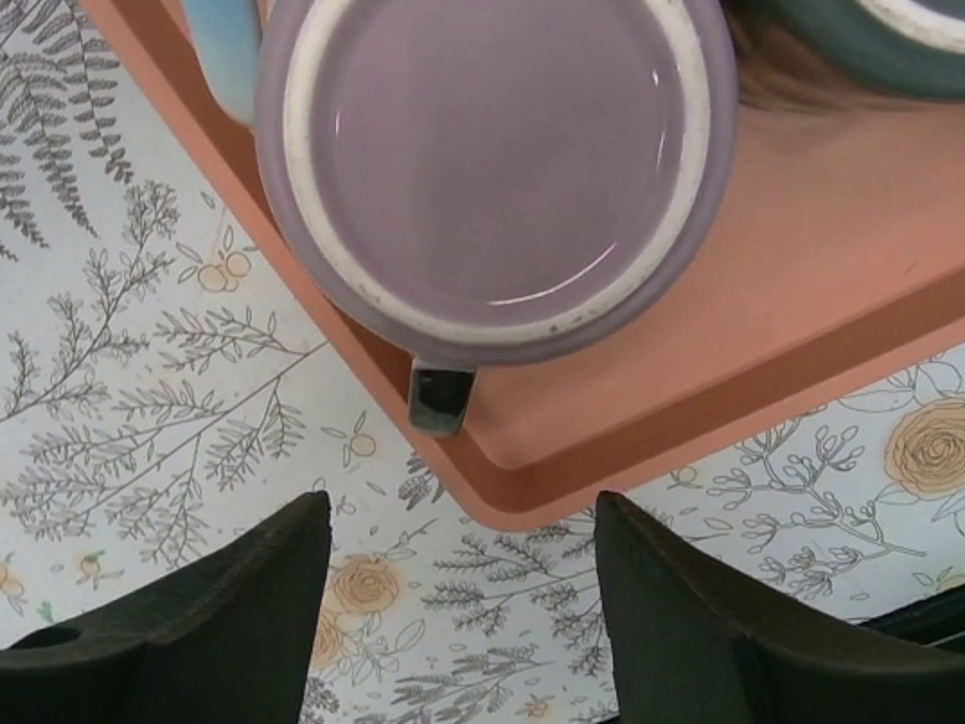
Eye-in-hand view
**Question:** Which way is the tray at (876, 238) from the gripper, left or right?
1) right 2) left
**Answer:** 1

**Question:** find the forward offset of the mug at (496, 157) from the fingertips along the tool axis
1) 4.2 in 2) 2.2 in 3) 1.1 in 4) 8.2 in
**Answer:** 3

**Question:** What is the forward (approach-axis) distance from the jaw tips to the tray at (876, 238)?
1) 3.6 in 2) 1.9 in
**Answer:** 1

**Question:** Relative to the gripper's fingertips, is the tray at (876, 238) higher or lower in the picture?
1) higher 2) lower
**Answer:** 1

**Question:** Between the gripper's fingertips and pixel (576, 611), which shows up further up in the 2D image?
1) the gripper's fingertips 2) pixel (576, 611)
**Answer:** 1

